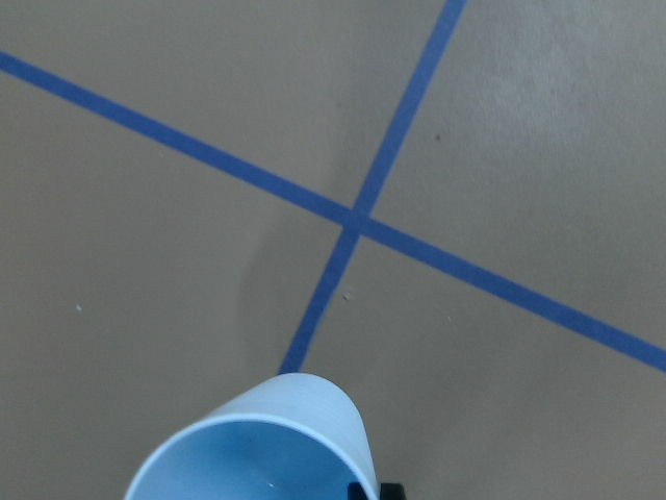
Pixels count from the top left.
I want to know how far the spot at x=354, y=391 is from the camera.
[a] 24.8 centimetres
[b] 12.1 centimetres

a

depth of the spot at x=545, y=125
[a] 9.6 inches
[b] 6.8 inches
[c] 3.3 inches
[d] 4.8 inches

a

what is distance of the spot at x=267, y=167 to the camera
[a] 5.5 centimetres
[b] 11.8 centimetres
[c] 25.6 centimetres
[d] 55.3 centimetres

c

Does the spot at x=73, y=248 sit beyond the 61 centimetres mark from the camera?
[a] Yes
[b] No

b

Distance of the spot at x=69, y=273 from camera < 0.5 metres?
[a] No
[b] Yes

b

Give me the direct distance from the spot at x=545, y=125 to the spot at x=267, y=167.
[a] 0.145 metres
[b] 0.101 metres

a

